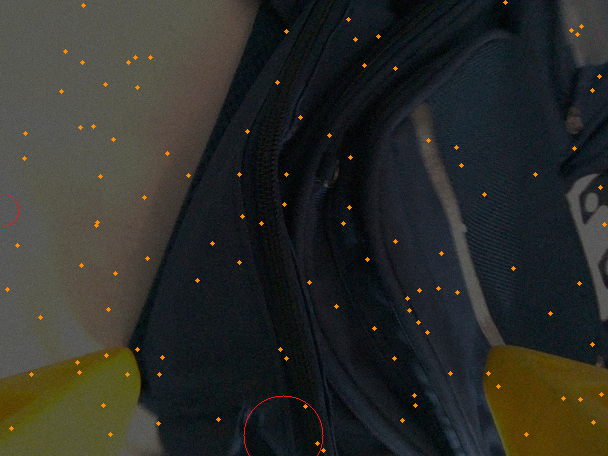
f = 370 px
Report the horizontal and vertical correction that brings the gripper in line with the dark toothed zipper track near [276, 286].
left 1.1 cm / up 0.5 cm
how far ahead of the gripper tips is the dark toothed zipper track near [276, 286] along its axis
2.6 cm
